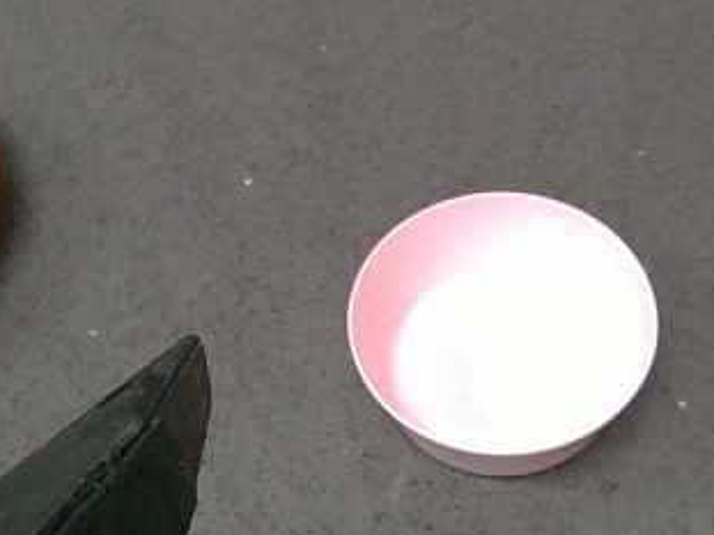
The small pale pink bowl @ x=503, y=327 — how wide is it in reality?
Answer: about 11.7 cm
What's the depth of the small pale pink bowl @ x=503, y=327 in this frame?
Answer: about 40.0 cm
